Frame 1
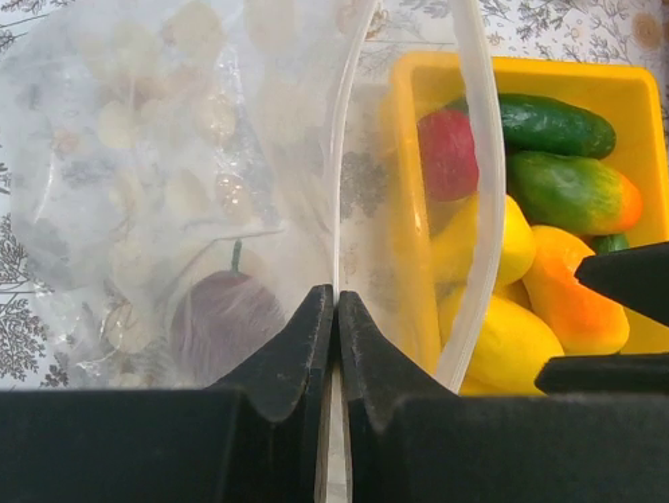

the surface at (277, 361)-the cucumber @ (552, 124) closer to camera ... the surface at (277, 361)
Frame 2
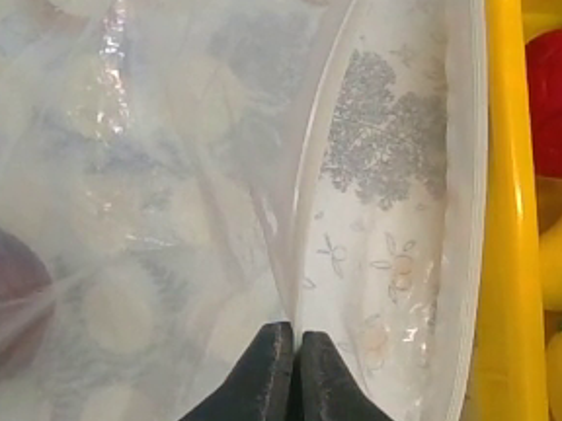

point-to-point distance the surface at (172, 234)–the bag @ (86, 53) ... 8 centimetres
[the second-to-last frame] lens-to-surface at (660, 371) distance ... 15 centimetres
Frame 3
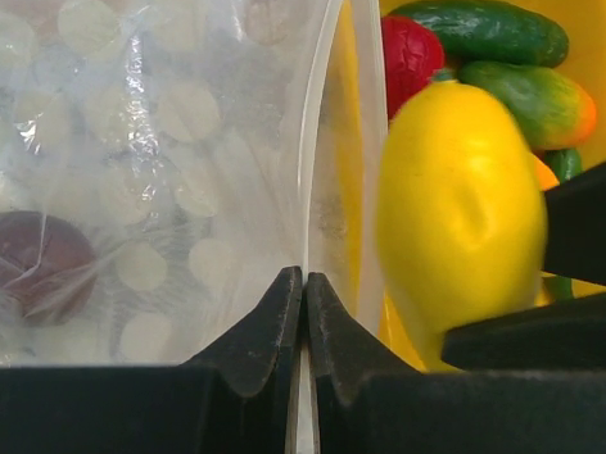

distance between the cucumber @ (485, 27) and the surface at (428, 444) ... 38 centimetres
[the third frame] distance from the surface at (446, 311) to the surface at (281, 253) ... 16 centimetres
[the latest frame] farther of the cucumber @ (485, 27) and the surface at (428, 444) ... the cucumber @ (485, 27)
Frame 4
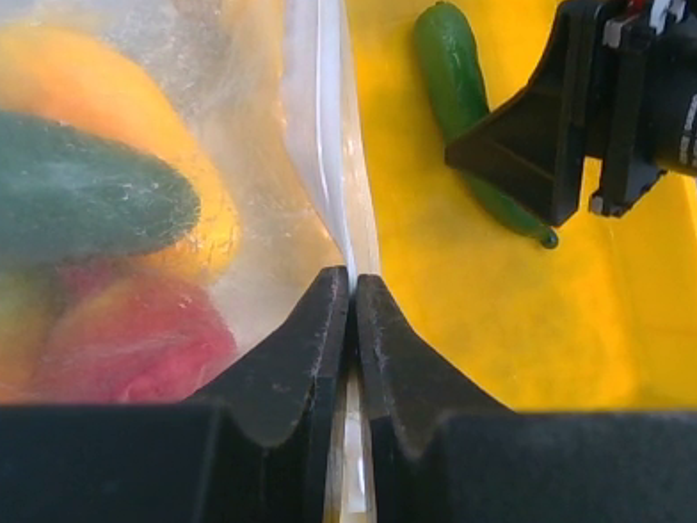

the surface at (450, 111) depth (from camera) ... 37 centimetres
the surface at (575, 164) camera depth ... 30 centimetres
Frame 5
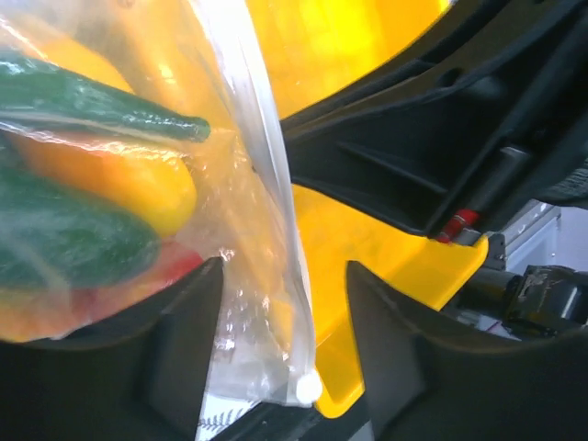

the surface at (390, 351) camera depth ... 9 centimetres
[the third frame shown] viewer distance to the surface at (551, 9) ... 40 centimetres
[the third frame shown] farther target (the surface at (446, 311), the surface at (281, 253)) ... the surface at (281, 253)
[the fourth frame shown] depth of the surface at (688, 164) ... 27 centimetres
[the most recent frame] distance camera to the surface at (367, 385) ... 11 centimetres
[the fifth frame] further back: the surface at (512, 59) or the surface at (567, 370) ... the surface at (512, 59)
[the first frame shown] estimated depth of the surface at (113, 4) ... 34 centimetres
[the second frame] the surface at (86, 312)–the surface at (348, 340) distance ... 11 centimetres
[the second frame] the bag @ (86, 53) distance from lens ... 32 centimetres
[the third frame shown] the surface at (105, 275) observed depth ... 29 centimetres
